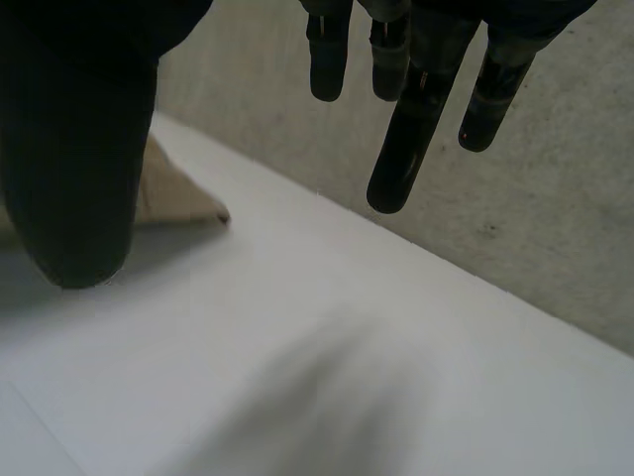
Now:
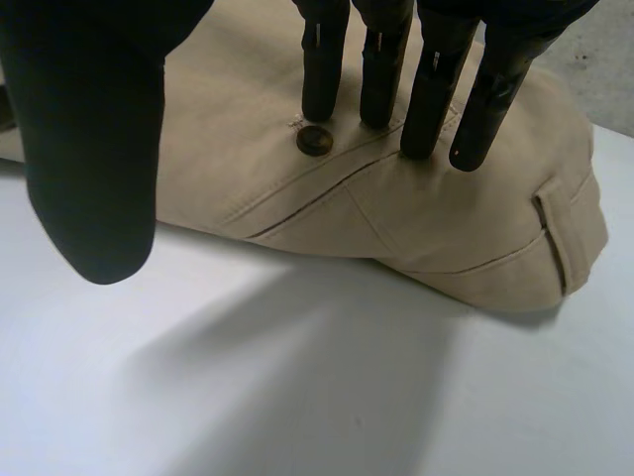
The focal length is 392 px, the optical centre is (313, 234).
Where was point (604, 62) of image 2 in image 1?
[510, 235]
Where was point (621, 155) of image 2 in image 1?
[530, 333]
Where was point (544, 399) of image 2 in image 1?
out of view
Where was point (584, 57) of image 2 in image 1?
[492, 226]
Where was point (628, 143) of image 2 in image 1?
[536, 316]
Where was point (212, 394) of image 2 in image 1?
out of view
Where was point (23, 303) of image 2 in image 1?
out of view
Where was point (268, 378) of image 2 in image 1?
out of view
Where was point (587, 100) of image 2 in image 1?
[497, 267]
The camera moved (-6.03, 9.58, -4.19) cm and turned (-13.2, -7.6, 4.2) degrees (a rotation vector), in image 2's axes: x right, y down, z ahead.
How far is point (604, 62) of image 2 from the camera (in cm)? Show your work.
Match in image 1: (510, 235)
Lens distortion: small
Corrected for the turn = (510, 235) rotated by (13.2, 7.6, -4.2) degrees = (584, 121)
Shift in y = 121 − 62 = 59 px
Pixels from centre = 121 − 234 = -113 px
Depth = (focal length × move down − pixels from centre × move ahead) ÷ shift = (392 × 9.58 − (-113) × (-4.19)) ÷ 59 = (3755.36 − 473.47) ÷ 59 = 3281.89 ÷ 59 = 55.6 cm
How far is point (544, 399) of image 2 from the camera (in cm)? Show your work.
Match in image 1: out of view, so can't triangulate
Estimated depth ≈ 24.4 cm
